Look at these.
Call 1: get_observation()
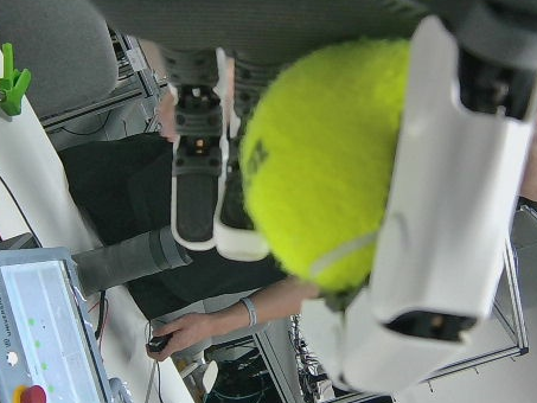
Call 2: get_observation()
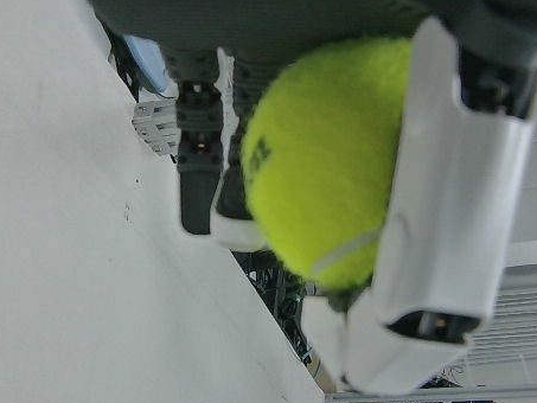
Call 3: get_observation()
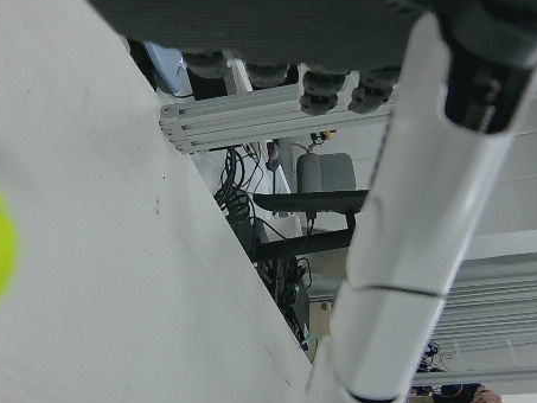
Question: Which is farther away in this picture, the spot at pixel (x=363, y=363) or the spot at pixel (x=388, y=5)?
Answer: the spot at pixel (x=363, y=363)

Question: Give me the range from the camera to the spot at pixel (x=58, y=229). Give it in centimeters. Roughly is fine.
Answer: 45 cm

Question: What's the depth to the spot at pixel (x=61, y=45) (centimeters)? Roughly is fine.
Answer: 48 cm

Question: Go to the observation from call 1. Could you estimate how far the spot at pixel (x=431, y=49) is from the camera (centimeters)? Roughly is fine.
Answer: 9 cm

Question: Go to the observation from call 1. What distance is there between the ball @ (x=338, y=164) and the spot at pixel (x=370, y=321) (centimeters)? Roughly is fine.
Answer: 3 cm

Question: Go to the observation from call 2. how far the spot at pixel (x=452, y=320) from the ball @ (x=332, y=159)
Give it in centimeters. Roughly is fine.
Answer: 4 cm

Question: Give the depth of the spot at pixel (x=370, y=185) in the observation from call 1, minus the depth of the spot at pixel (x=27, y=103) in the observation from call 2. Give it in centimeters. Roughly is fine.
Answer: -34 cm

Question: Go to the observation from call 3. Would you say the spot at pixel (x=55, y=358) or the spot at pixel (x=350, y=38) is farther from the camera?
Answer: the spot at pixel (x=55, y=358)

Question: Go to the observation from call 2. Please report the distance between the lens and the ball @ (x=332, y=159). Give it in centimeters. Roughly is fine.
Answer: 11 cm

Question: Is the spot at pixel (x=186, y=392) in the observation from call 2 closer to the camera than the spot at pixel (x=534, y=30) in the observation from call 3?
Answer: no

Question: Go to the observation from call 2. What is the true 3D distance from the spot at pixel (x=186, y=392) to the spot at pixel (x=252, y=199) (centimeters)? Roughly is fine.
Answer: 61 cm

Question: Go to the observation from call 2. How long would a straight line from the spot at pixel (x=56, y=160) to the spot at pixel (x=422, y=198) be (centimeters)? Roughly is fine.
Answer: 44 cm

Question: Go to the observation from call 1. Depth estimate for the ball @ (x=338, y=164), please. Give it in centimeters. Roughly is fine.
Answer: 11 cm

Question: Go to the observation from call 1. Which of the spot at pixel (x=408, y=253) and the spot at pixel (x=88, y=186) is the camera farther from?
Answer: the spot at pixel (x=88, y=186)

